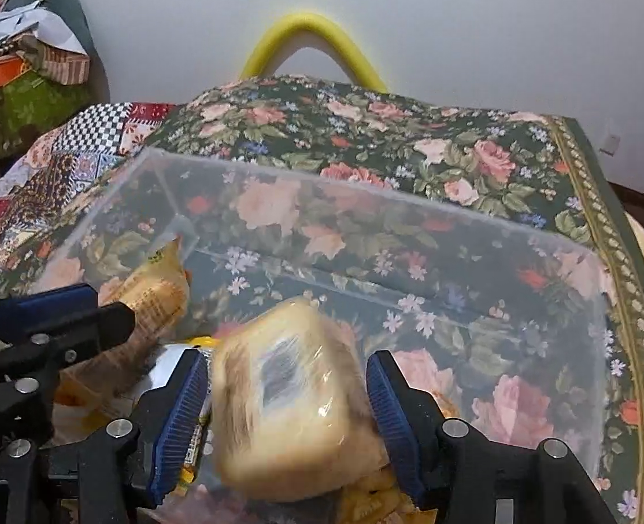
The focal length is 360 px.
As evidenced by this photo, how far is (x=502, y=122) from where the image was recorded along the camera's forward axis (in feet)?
1.301

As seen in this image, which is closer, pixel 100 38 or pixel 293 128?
pixel 293 128

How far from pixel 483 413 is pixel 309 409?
12.0 cm

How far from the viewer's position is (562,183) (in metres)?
0.307

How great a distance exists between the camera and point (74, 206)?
1.062 feet

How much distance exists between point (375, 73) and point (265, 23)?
419 millimetres

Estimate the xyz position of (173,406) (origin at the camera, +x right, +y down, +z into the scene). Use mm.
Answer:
(-38, 37, 81)

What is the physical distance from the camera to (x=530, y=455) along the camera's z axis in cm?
6.8

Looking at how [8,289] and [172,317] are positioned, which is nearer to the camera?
[172,317]

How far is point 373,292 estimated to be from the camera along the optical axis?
0.214 meters

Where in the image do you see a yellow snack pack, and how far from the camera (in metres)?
[382, 520], 0.111 metres

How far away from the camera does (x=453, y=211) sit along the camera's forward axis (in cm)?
15.2

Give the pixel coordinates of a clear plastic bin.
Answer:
[578,260]

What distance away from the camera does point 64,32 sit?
0.864 metres

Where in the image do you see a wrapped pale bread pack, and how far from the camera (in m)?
(289, 405), 0.096 m

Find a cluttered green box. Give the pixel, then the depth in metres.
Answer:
[18,109], 0.866 metres

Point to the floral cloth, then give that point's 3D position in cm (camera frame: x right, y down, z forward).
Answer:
(469, 144), at (16.1, -12.6, 35.0)

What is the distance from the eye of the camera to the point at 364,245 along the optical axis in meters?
0.191

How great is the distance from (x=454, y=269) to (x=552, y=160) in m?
0.268

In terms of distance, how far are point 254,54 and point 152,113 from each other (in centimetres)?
61.2

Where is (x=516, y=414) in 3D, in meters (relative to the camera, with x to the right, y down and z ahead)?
(0.109, 0.081, 0.163)
